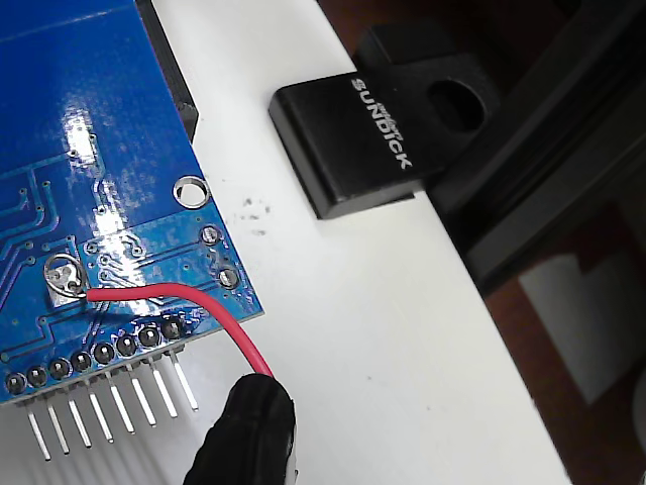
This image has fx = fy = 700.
1. I need to know: is the black block marked SUNDICK at <349, 136> over 5 inches from the camera? (yes/no)
yes
2. What depth does the camera see point <357, 108> at, in inches? Digits only.
9.8
3. Work out whether point <73, 99> or point <310, 373> is the more distant one.
point <310, 373>
